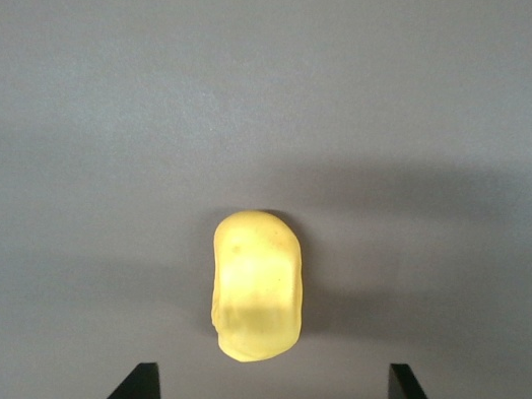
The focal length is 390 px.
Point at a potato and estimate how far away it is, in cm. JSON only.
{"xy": [257, 285], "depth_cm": 20.7}
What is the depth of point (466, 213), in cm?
23.9
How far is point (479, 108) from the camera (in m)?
0.226
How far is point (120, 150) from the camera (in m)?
0.237
